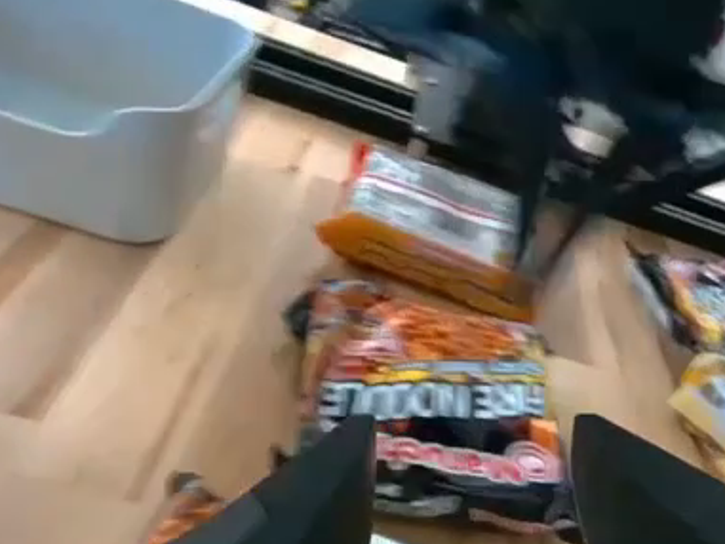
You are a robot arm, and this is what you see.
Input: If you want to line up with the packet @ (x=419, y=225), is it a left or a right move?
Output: left
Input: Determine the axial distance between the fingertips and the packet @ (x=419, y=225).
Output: 260 mm
